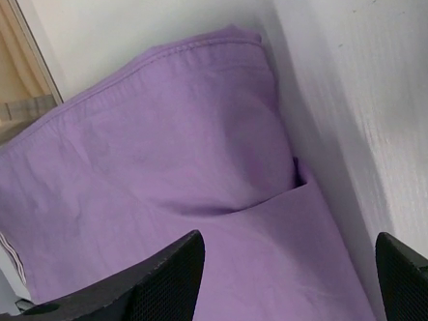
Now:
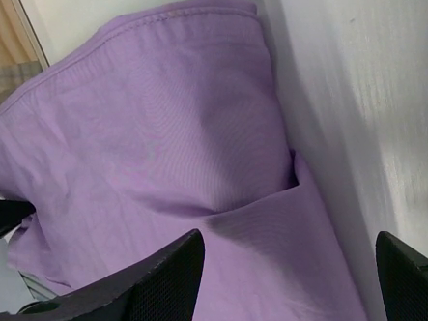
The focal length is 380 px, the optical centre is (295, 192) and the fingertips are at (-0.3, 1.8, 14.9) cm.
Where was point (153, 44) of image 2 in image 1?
[183, 69]
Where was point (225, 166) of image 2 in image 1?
[245, 169]
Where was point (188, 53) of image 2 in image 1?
[213, 75]
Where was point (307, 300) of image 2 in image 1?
[319, 284]
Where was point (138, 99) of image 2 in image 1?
[168, 115]
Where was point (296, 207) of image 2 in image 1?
[302, 204]
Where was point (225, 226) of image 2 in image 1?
[243, 224]
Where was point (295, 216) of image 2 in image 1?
[302, 212]
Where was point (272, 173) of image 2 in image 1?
[282, 175]
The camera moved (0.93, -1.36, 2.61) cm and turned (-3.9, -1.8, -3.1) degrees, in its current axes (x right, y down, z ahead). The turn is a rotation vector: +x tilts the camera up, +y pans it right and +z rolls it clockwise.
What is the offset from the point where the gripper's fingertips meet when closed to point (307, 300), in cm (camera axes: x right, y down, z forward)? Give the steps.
Same point in image 1: (319, 284)
Lens distortion: small
With the camera's turn undone = (319, 284) rotated by (3.9, 1.8, 3.1) degrees = (326, 259)
Parallax in y = 259 - 300 = -41 px
Pixels from centre = 259 - 192 = 67 px
Depth = (focal length * move down - pixels from centre * move ahead) / parallax = (380 * (-1.36) - 67 * 2.61) / (-41) = (-516.8 - 174.87) / (-41) = -691.67 / (-41) = 16.9 cm
Right of the camera = (x - centre x) * depth / focal length = (307 - 295) * 16.9 / 380 = 0.5 cm
Down from the camera = (y - centre y) * depth / focal length = (300 - 192) * 16.9 / 380 = 4.8 cm
Offset = (right, down, depth) - fingertips = (0.5, 4.8, 16.9) - (-0.3, 1.8, 14.9) = (0.8, 3.0, 2.0) cm
Between the fingers? no
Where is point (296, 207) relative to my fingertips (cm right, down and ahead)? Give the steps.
Same point in image 1: (302, 204)
Lens distortion: small
With the camera's turn undone = (302, 204) rotated by (3.9, 1.8, 3.1) degrees = (314, 179)
Parallax in y = 179 - 207 = -28 px
Pixels from centre = 179 - 192 = -13 px
Depth = (focal length * move down - pixels from centre * move ahead) / parallax = (380 * (-1.36) - (-13) * 2.61) / (-28) = (-516.8 - (-33.93)) / (-28) = -482.87 / (-28) = 17.2 cm
Right of the camera = (x - centre x) * depth / focal length = (296 - 295) * 17.2 / 380 = 0.0 cm
Down from the camera = (y - centre y) * depth / focal length = (207 - 192) * 17.2 / 380 = 0.7 cm
Offset = (right, down, depth) - fingertips = (0.0, 0.7, 17.2) - (-0.3, 1.8, 14.9) = (0.3, -1.1, 2.3) cm
Between the fingers? no
